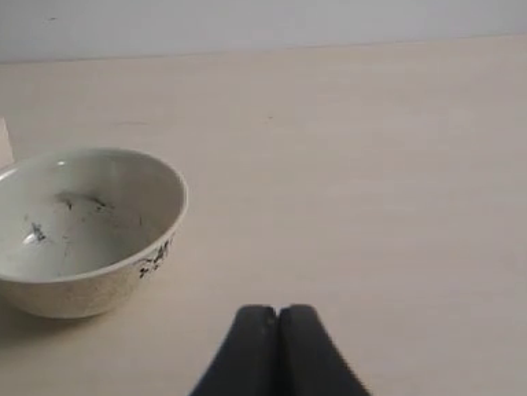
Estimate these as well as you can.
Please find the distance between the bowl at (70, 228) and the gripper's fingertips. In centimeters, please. It's 32.7 centimeters.
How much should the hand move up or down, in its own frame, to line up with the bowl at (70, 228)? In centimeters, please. The gripper should go 10.9 centimeters down.
